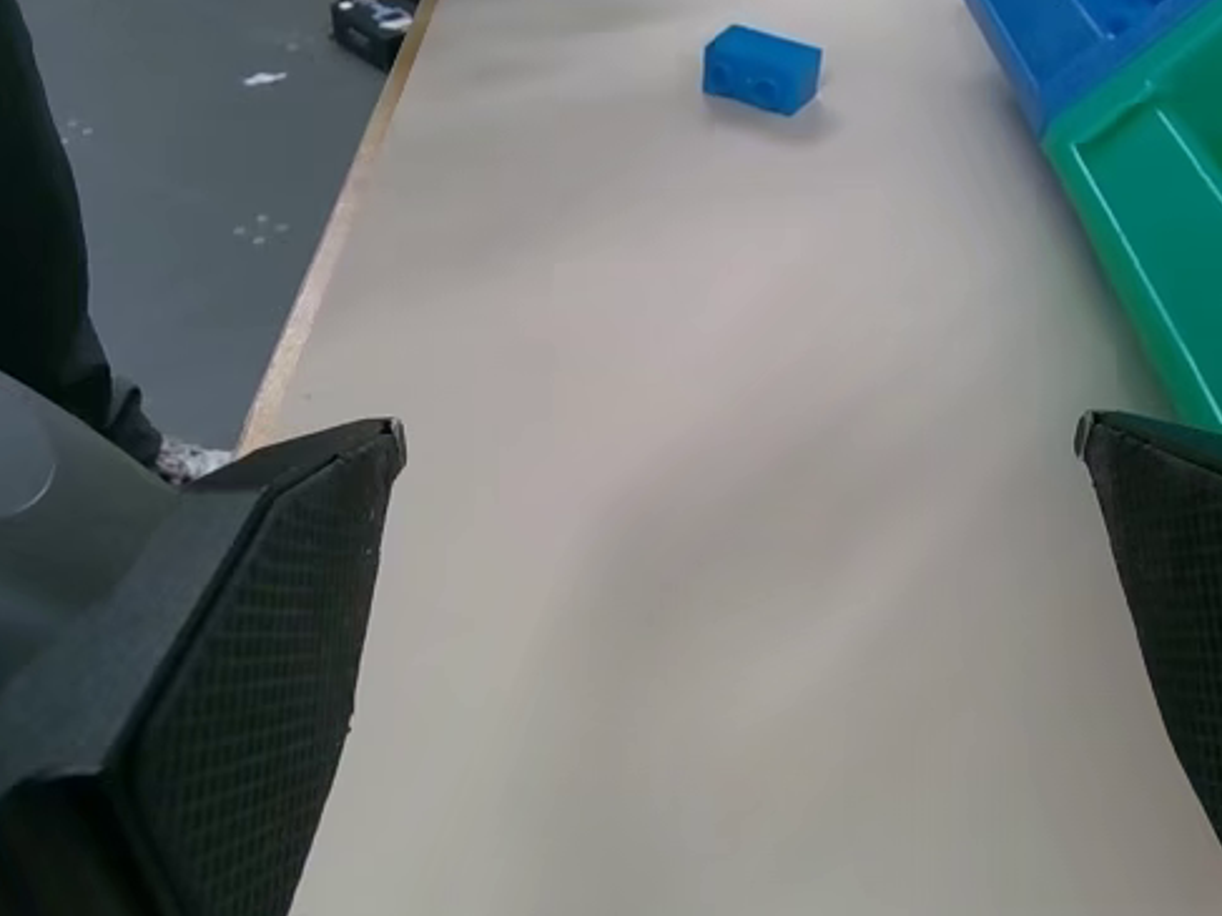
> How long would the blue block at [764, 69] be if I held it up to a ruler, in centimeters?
I make the blue block at [764, 69] about 3.7 cm.
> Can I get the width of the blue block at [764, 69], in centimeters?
I'd estimate 2.4 cm.
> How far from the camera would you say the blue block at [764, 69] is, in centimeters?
About 29.0 cm.
